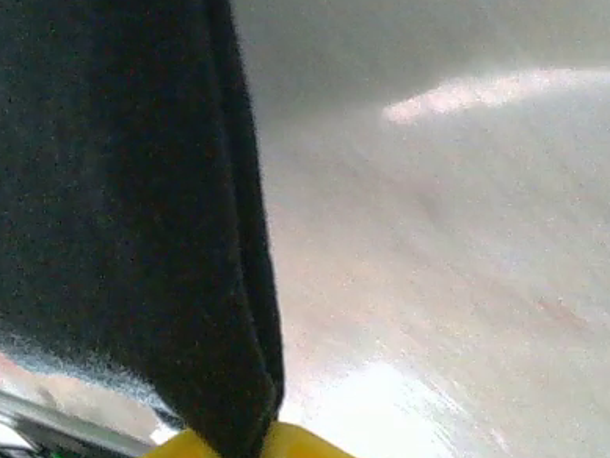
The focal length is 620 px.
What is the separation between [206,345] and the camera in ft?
0.38

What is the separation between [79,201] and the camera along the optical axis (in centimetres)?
12.8

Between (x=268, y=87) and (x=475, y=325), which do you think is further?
(x=475, y=325)

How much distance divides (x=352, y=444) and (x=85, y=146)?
0.15 meters

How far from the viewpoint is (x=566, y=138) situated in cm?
10.4

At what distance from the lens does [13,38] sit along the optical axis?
0.403 feet

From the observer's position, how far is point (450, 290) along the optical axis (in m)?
0.14

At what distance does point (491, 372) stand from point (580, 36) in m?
0.09

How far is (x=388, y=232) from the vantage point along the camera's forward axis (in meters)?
0.14

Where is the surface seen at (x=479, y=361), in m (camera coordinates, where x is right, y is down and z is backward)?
(0.042, 0.033, -0.157)

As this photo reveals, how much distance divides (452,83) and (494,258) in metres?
0.04

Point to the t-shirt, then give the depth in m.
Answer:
(10, 87), 0.129 m

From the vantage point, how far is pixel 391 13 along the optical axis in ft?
0.33

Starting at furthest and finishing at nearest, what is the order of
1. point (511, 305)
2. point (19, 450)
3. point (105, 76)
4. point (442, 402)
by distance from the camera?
point (19, 450) > point (442, 402) > point (511, 305) > point (105, 76)

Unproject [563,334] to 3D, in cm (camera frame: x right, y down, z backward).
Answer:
(5.4, 2.2, -13.6)

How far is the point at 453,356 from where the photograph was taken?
160 millimetres

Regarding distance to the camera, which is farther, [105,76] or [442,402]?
[442,402]

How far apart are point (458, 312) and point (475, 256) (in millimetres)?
21
